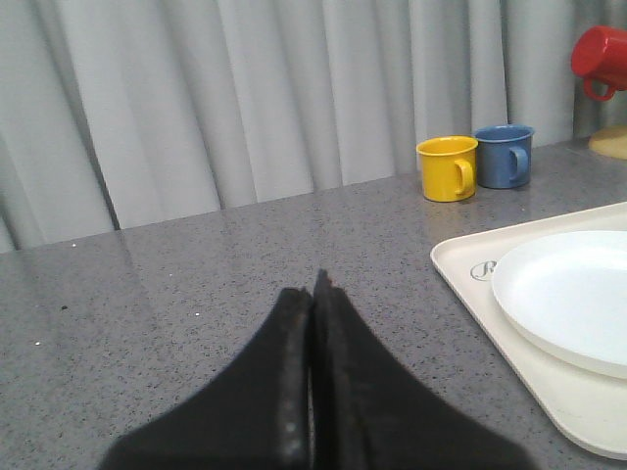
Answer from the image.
Prompt: When you look at this picture and think about how far things are from the camera, which would you say is nearer, pixel (301, 22) or the tray at (470, 284)? Tell me briefly.
Response: For pixel (301, 22) versus the tray at (470, 284), closer to the camera is the tray at (470, 284).

Prompt: When you look at this picture and think about how far things are from the camera, which would you say is nearer, pixel (384, 372) or pixel (256, 105)? Tell me briefly.
Response: For pixel (384, 372) versus pixel (256, 105), closer to the camera is pixel (384, 372).

Prompt: When you look at this picture and think about how far things are from the camera, which would you say is nearer, pixel (497, 158) or pixel (102, 233)? Tell me briefly.
Response: For pixel (497, 158) versus pixel (102, 233), closer to the camera is pixel (497, 158).

Prompt: For this image, determine the depth of pixel (106, 175). Answer in centimetres. Tell me briefly.
Response: The camera is separated from pixel (106, 175) by 69.5 cm.

Prompt: How much distance separates the camera from pixel (173, 228)? Answer in centimetres. Tell me briefly.
Response: The camera is separated from pixel (173, 228) by 70.5 cm.

